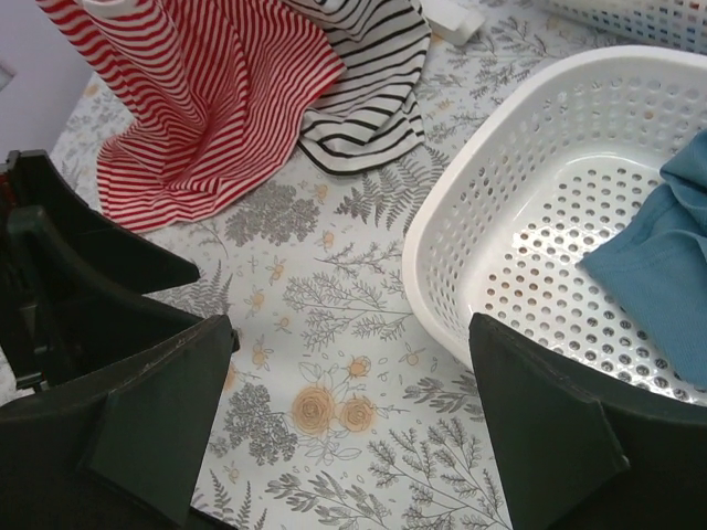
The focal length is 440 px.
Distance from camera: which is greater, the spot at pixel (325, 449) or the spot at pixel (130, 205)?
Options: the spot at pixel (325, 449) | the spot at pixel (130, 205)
the spot at pixel (130, 205)
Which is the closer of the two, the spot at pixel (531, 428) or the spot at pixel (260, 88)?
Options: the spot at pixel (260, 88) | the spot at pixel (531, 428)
the spot at pixel (531, 428)
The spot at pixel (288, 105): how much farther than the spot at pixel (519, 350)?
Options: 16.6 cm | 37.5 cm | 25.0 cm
37.5 cm
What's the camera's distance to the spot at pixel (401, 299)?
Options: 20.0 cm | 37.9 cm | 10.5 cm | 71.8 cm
37.9 cm
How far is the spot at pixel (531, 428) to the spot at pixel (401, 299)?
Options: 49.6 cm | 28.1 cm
28.1 cm
